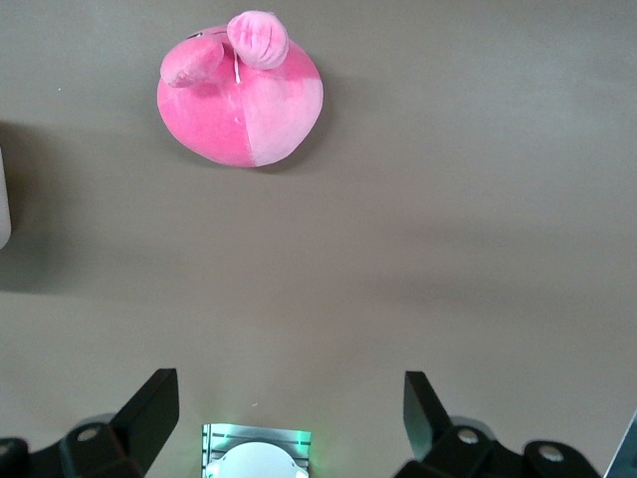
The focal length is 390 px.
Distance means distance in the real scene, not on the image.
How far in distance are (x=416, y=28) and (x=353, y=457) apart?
713 mm

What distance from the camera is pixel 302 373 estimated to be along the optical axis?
65.1cm

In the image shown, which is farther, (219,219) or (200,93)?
(219,219)

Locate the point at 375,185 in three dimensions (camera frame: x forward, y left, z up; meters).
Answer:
(0.555, -0.079, 0.079)

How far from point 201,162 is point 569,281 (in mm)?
593

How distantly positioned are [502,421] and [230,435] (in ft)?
1.611

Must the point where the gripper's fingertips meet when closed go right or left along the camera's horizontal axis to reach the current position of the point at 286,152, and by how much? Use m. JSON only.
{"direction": "left", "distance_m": 0.031}

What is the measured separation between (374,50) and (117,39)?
332 millimetres

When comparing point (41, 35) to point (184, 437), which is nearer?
point (41, 35)

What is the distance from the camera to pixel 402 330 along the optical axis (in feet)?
2.060

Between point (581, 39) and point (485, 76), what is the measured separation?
0.130 metres

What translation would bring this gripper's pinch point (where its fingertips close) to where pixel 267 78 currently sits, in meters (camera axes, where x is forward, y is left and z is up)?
(0.216, 0.042, 0.220)

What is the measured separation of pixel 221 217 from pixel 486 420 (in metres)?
0.584

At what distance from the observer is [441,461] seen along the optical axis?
9.5cm

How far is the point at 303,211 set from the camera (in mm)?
565

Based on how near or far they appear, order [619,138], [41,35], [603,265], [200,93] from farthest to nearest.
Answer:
[603,265]
[619,138]
[41,35]
[200,93]

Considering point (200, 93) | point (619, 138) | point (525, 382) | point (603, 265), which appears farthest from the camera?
point (525, 382)

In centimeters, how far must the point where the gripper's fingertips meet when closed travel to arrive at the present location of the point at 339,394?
54.4

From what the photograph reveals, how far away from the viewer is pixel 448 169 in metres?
0.549

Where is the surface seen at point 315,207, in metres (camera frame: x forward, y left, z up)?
(0.563, 0.009, 0.048)

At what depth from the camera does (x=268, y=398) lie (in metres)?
0.665

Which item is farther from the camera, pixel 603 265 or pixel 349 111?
pixel 603 265

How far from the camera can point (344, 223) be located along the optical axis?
1.874ft

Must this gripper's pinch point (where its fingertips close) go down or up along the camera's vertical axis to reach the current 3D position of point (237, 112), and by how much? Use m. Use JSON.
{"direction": "up", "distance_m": 0.188}

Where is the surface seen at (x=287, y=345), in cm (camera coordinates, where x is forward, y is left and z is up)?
(63.3, 5.6, -17.2)

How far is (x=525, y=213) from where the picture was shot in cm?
57.1

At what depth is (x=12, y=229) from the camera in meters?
0.565
